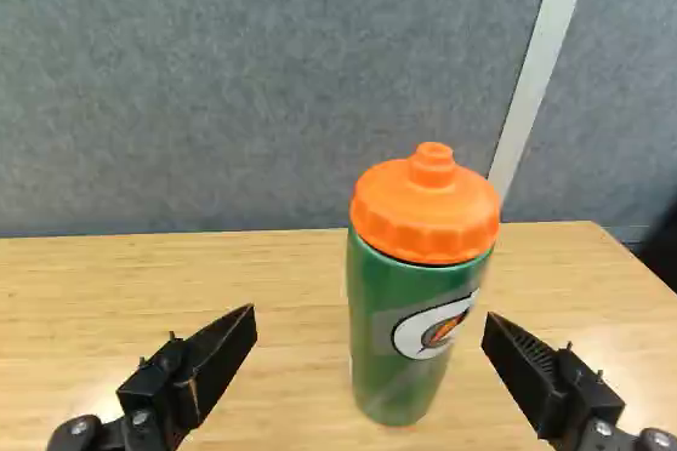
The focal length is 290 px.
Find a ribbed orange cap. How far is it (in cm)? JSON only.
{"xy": [424, 209], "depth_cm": 11.6}
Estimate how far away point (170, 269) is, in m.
0.368
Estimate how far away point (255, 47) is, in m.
0.315
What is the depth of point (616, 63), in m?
0.356
